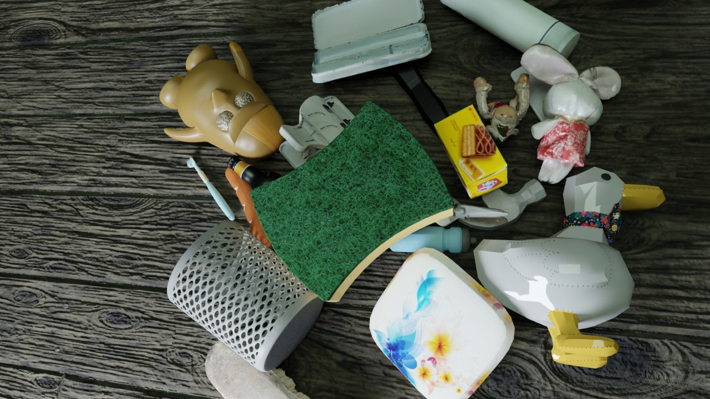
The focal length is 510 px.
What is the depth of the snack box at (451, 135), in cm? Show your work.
Edges: (453, 114), (493, 190)
True span across the view ≈ 12.4 cm
Span in pixels = sqrt((493 - 453)^2 + (190 - 114)^2) = 86 px
Depth = focal length * true span / span in pixels = 510 * 12.4 / 86 = 73.5 cm
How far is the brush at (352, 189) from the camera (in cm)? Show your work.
Edges: (280, 257), (422, 146)
True span across the view ≈ 26.1 cm
Span in pixels = sqrt((422 - 280)^2 + (257 - 146)^2) = 180 px
Depth = focal length * true span / span in pixels = 510 * 26.1 / 180 = 74.0 cm
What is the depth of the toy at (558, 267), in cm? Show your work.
Edges: (612, 172), (554, 361)
True span across the view ≈ 26.4 cm
Span in pixels = sqrt((612 - 554)^2 + (361 - 172)^2) = 198 px
Depth = focal length * true span / span in pixels = 510 * 26.4 / 198 = 68.0 cm
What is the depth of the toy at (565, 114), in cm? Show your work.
Edges: (549, 46), (550, 184)
True span across the view ≈ 19.9 cm
Span in pixels = sqrt((550 - 549)^2 + (184 - 46)^2) = 138 px
Depth = focal length * true span / span in pixels = 510 * 19.9 / 138 = 73.5 cm
